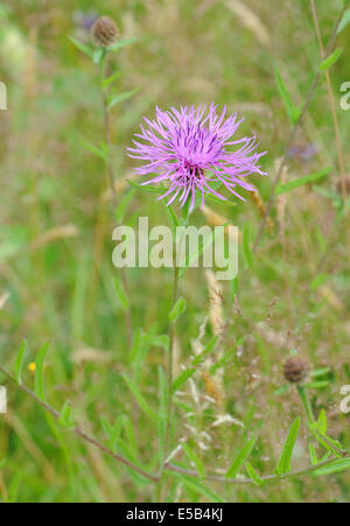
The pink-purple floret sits 29.3 centimetres from the camera.
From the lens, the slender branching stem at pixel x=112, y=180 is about 35.6 centimetres away.
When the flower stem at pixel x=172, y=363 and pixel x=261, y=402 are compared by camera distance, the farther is pixel x=261, y=402.
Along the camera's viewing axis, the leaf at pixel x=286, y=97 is 33.4 centimetres out.
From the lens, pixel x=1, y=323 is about 49.3 centimetres away.
